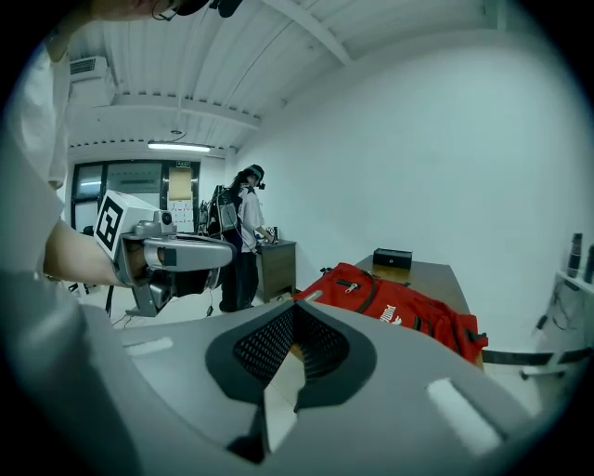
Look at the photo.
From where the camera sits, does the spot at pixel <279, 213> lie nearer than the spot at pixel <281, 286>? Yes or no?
No.
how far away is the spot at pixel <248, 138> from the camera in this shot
2.56m.
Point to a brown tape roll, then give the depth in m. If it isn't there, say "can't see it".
can't see it
